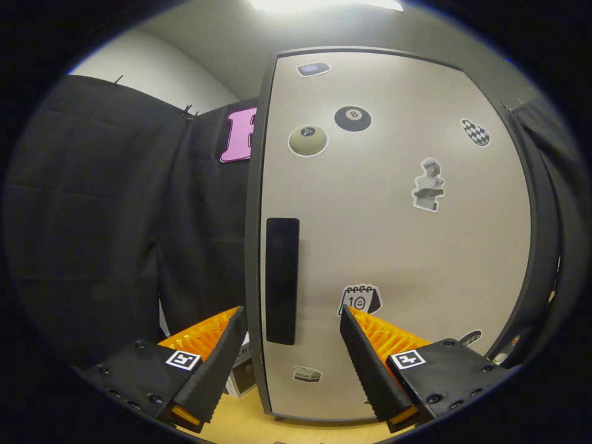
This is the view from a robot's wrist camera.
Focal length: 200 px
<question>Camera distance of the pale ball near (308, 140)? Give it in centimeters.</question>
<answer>21.4</answer>
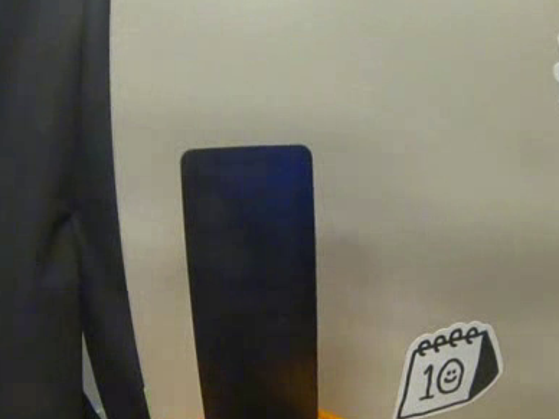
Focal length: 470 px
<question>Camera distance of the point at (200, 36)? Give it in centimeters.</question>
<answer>14.3</answer>
